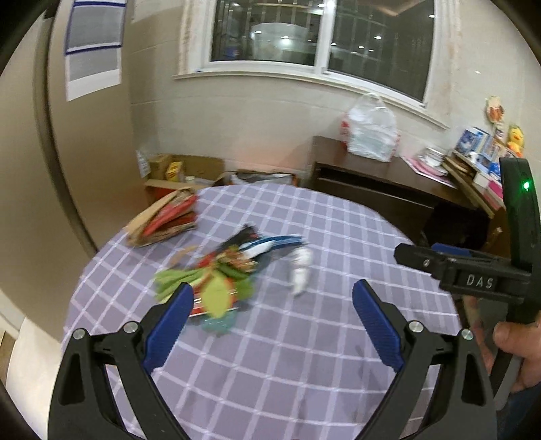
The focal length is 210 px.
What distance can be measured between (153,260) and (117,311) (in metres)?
0.089

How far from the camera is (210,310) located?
0.602 ft

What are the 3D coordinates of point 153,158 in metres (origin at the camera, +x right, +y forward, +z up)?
(-0.751, 1.105, 0.427)

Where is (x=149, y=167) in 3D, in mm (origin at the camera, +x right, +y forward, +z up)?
(-756, 1085, 362)

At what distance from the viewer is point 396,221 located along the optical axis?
787 millimetres

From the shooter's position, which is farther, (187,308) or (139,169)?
(139,169)

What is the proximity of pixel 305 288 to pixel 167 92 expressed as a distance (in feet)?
4.375

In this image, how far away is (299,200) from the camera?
0.389 meters

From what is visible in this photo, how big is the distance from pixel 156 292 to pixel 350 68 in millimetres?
1264

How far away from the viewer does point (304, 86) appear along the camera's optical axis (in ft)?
2.879

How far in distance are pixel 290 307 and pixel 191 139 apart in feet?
4.096

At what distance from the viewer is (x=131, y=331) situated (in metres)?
0.061

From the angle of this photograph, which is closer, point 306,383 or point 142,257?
point 306,383

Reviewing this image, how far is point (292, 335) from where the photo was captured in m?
0.196

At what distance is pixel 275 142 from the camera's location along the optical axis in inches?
43.42

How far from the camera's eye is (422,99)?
820 mm

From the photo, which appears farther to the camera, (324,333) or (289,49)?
(289,49)
